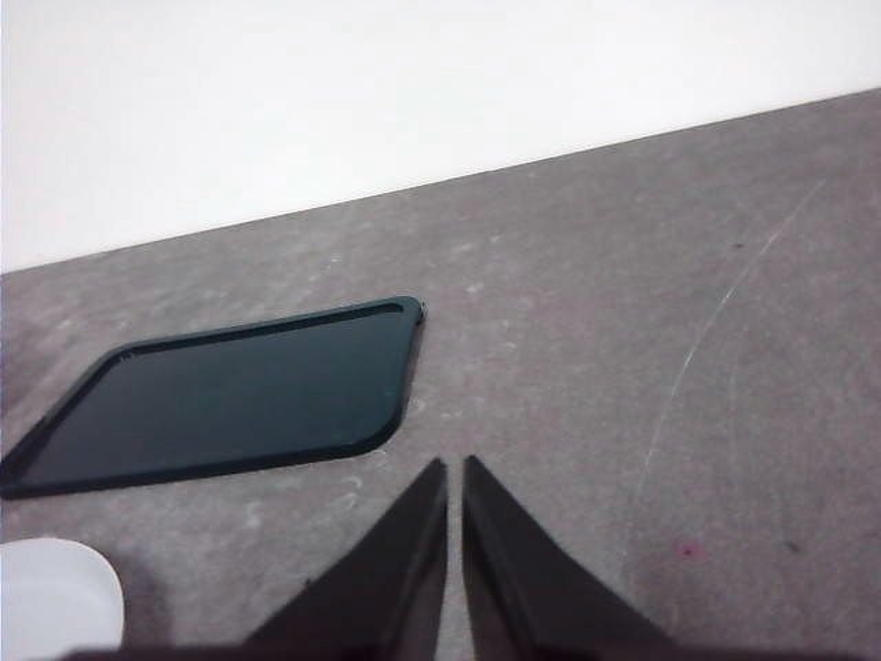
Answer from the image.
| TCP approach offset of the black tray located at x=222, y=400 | 26cm. |
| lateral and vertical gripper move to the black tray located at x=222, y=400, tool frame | 15cm left, 12cm down. |
